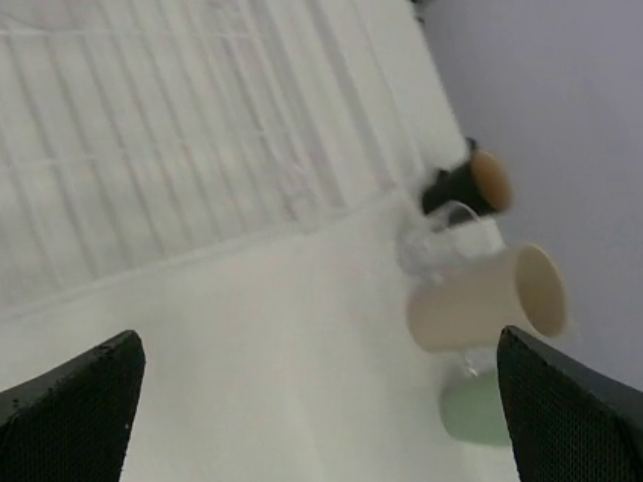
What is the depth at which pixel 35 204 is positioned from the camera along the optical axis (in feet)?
1.251

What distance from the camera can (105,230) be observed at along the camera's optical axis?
0.407 m

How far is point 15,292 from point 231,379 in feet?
0.517

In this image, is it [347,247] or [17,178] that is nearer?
[17,178]

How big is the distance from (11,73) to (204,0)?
0.202m

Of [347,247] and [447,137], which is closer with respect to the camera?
[347,247]

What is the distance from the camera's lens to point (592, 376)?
10.7cm

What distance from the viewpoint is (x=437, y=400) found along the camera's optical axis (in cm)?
56.9

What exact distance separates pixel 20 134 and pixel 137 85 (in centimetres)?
10.4

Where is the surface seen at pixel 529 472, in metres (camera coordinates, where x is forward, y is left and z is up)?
(0.122, -0.044, -0.048)

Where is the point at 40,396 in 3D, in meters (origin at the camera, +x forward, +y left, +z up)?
(0.100, 0.048, -0.027)

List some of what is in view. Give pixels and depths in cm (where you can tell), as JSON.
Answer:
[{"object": "rack", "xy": [55, 143], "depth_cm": 40.4}, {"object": "clear cup", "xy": [435, 239]}, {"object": "mint green cup", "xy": [478, 411], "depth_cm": 53.0}, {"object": "beige cup", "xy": [488, 298], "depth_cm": 49.8}]

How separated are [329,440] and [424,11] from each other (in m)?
0.623

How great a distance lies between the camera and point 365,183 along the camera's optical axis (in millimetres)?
604

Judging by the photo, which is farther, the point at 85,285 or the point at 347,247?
the point at 347,247

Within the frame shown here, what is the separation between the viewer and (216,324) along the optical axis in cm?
43.9

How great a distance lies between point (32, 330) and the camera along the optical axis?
0.355 meters

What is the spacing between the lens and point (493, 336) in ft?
1.670
